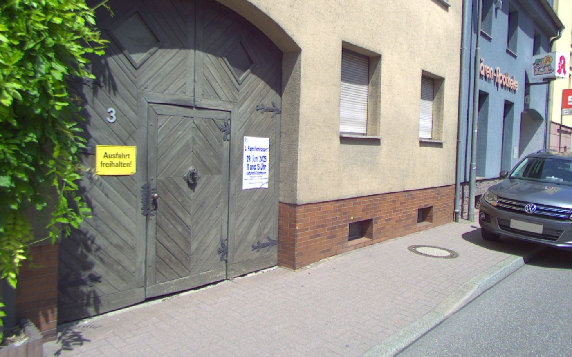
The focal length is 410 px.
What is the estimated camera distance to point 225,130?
4.47m

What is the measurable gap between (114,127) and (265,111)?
1851 mm

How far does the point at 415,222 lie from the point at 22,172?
20.9 ft

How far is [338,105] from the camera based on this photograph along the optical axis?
5912mm

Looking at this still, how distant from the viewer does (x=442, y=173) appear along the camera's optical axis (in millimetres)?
8187

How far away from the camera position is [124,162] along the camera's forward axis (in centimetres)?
369

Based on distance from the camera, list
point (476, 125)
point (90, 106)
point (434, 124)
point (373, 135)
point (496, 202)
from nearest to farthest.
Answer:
point (90, 106) < point (373, 135) < point (496, 202) < point (434, 124) < point (476, 125)

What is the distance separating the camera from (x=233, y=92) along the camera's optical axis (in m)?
4.54

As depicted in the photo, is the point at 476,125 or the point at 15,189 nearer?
the point at 15,189

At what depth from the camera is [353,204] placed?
5.92m

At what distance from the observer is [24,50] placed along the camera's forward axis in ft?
7.98

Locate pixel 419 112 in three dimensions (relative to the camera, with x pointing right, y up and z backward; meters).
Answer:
(2.42, 1.16, -7.28)

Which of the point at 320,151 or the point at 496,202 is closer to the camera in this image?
the point at 320,151

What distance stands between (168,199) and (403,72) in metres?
4.57

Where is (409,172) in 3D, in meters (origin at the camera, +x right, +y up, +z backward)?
(2.19, 0.09, -7.14)

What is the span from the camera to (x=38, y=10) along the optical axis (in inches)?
95.8

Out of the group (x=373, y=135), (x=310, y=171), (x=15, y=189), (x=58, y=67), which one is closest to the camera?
(x=15, y=189)

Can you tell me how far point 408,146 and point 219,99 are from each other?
3920 millimetres

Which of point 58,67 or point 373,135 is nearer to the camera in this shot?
point 58,67

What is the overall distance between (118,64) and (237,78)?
4.50ft

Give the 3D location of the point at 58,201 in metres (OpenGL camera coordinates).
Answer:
(-1.70, -0.16, -3.07)

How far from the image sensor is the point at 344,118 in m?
6.04

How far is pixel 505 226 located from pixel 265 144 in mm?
4120
